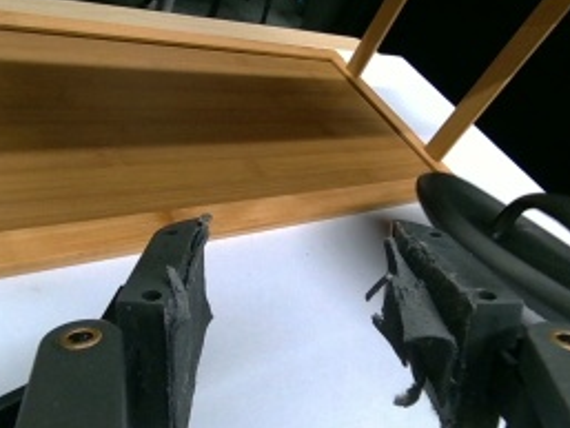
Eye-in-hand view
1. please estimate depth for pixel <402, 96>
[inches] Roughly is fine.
23
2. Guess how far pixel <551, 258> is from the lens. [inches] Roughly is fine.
13
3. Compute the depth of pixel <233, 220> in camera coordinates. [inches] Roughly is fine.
12
